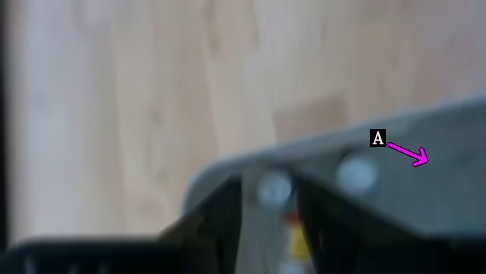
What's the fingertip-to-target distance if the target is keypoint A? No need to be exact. Approx. 4 inches.
